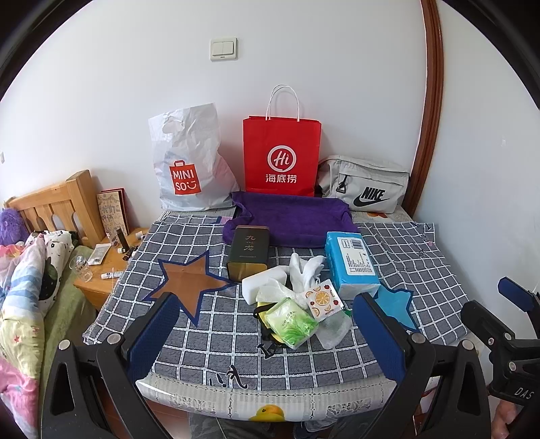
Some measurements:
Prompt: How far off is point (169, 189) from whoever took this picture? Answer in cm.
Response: 56.7 cm

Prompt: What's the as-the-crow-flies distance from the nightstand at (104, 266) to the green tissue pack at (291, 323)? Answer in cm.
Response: 75.6 cm

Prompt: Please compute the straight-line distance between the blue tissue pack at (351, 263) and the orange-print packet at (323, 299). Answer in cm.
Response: 10.3 cm

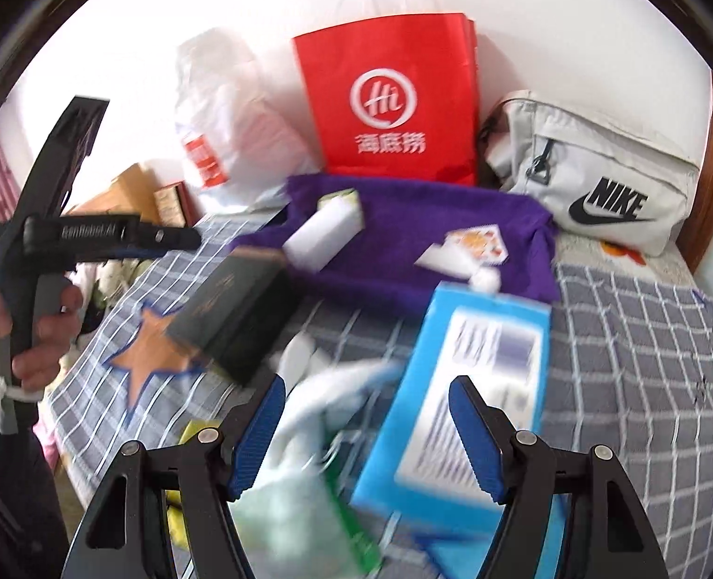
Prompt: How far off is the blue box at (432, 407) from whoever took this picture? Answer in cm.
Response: 14.4 cm

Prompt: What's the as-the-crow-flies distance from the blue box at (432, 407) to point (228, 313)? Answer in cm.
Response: 17.0 cm

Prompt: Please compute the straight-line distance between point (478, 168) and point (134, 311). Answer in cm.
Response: 54.7 cm

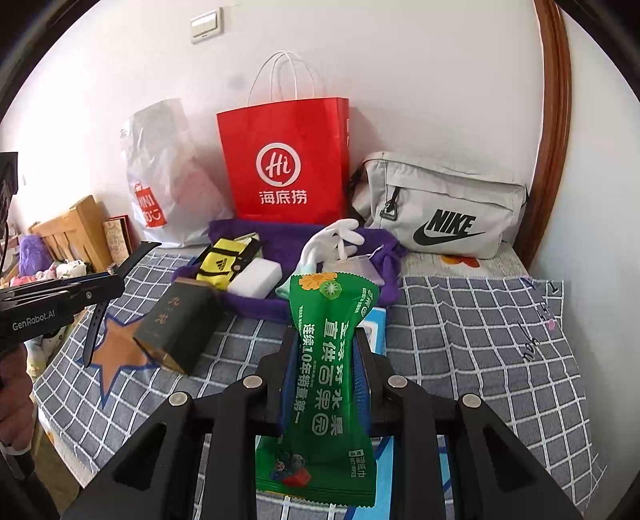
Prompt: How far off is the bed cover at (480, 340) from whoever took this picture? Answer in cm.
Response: 28.9 cm

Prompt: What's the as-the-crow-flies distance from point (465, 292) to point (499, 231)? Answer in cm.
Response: 15.4 cm

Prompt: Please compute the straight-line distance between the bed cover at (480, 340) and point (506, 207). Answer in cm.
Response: 26.9 cm

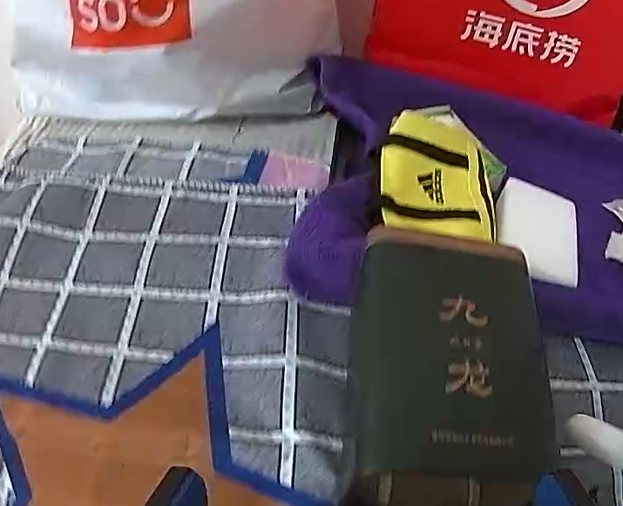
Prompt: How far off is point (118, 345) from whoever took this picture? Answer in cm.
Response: 25.4 cm

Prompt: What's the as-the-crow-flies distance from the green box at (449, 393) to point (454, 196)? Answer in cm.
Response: 15.9 cm

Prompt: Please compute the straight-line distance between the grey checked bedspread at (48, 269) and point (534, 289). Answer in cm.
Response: 27.1 cm

